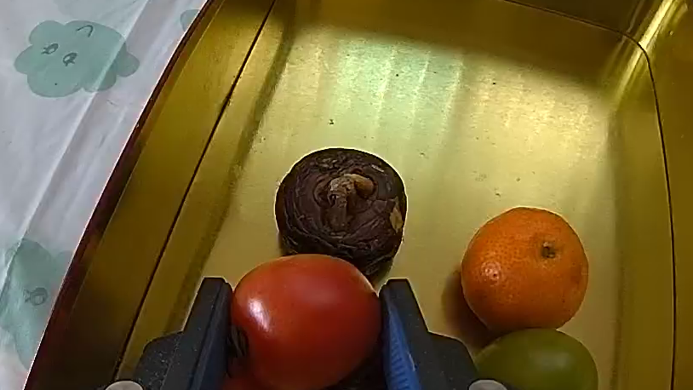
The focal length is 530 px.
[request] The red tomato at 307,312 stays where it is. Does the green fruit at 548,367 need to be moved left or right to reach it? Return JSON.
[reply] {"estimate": "left"}
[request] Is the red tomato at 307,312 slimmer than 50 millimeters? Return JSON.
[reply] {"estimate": true}
